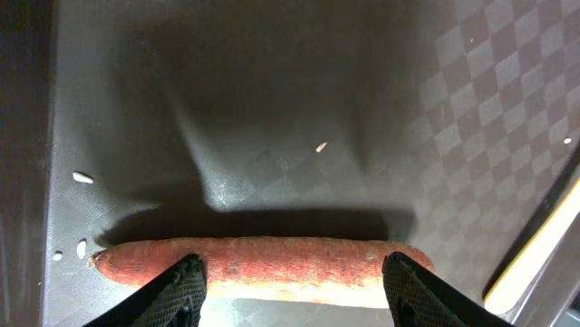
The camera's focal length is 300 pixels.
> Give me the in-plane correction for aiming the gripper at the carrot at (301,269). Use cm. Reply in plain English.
Just 0.4 cm right and 0.6 cm down.
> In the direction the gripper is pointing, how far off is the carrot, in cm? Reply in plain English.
0.6 cm along the approach axis.
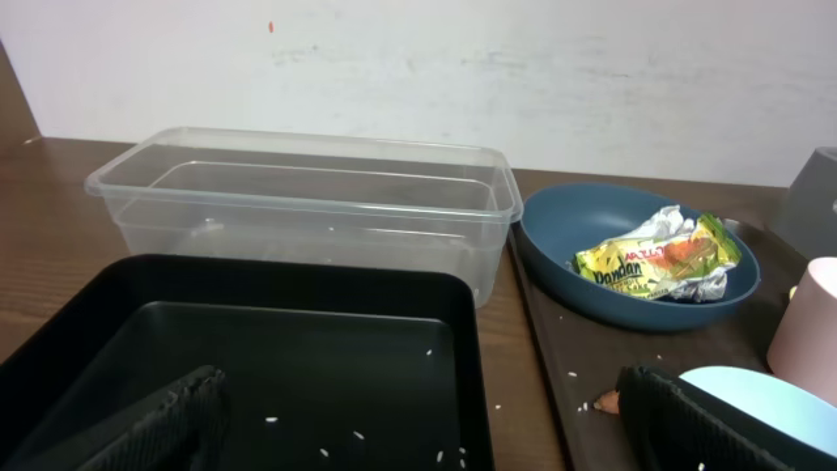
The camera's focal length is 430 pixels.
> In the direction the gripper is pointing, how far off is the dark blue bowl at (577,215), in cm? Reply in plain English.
35.5 cm along the approach axis.
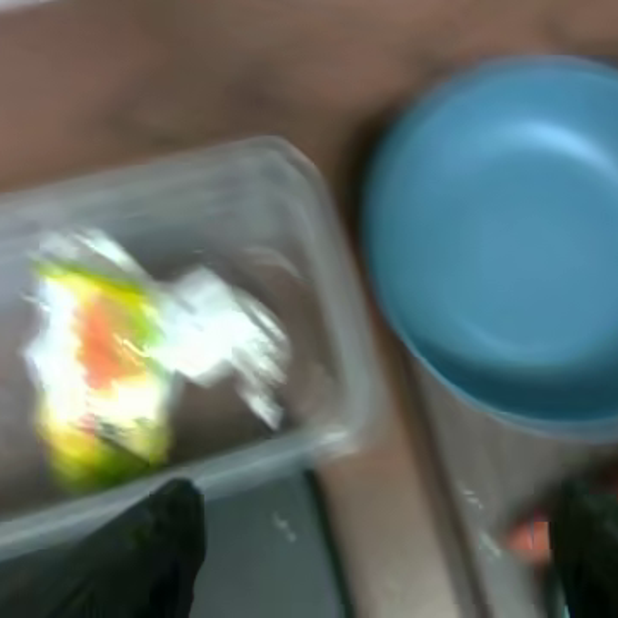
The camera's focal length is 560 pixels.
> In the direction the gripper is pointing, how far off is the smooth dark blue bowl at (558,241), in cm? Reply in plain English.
25.3 cm along the approach axis.
